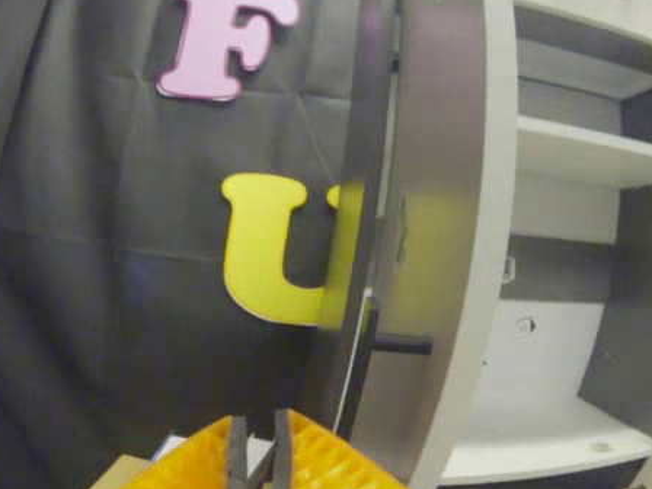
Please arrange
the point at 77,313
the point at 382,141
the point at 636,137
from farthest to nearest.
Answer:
the point at 77,313 > the point at 636,137 > the point at 382,141

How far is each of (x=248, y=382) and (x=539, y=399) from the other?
58.8 centimetres

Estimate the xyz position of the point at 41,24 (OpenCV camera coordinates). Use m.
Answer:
(-0.677, -0.593, 0.846)

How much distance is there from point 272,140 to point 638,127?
0.74 m

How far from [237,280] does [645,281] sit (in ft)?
2.52

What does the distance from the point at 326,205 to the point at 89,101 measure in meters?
0.59

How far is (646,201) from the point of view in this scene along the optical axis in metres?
0.68

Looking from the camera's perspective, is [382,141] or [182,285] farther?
[182,285]

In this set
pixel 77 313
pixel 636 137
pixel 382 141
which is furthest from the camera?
pixel 77 313

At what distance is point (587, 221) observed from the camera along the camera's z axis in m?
0.77

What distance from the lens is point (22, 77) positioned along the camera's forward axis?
83.5cm

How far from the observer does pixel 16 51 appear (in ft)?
2.62

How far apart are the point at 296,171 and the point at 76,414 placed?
799 millimetres

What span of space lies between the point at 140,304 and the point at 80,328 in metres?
0.15

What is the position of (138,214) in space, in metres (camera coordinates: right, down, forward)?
(-0.386, -0.064, 0.907)

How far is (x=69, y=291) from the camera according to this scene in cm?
87.5

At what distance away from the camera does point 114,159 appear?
90.5 centimetres

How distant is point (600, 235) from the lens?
0.77 m

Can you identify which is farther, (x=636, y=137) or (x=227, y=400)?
(x=227, y=400)

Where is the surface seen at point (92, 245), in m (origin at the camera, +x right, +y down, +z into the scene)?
(-0.485, 0.013, 0.887)

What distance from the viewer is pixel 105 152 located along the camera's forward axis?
35.61 inches

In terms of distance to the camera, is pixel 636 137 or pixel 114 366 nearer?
pixel 636 137

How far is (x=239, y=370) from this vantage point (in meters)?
0.93
